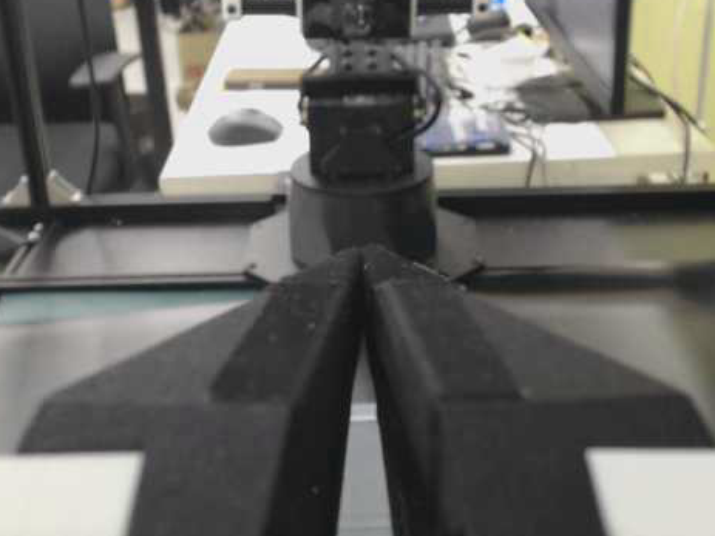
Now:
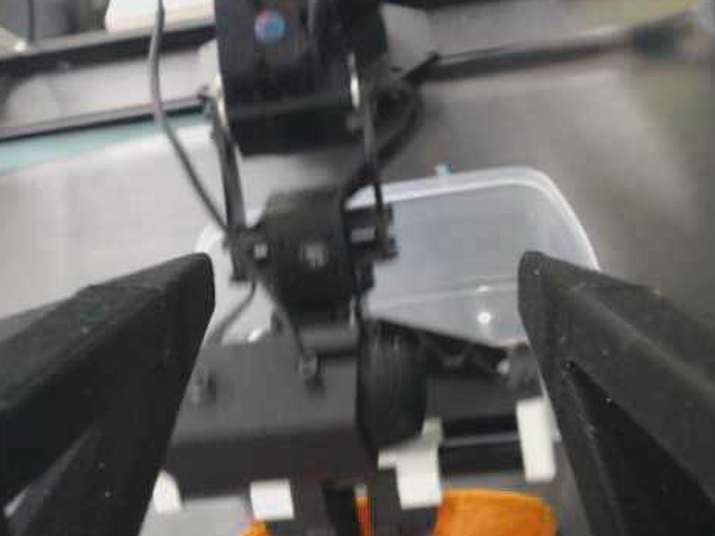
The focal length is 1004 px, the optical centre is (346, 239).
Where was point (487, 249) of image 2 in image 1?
hidden
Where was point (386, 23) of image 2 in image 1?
[437, 225]
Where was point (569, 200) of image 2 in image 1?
hidden
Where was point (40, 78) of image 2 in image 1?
[90, 230]
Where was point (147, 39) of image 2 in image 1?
[198, 207]
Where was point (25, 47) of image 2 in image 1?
[81, 198]
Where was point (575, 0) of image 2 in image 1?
[622, 229]
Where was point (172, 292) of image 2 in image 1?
on the gripper
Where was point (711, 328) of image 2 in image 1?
on the gripper
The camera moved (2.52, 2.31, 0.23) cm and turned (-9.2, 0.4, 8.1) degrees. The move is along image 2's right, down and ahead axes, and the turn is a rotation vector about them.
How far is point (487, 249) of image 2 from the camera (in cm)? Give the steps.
In image 1: hidden, so can't triangulate
Depth ≈ 58.7 cm
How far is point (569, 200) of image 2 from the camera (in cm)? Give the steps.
In image 1: hidden, so can't triangulate
Depth ≈ 65.7 cm
